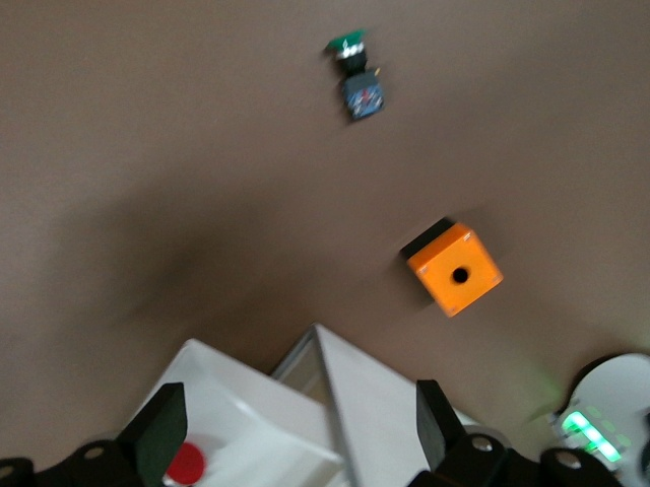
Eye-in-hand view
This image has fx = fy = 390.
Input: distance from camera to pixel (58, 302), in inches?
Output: 17.6 in
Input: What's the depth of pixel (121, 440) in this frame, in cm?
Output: 11.4 cm
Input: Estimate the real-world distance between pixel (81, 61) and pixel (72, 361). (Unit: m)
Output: 0.343 m
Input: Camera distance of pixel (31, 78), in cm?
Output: 37.2 cm
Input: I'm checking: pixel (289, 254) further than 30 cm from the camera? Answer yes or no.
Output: yes
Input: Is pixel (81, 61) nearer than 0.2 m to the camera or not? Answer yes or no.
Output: no
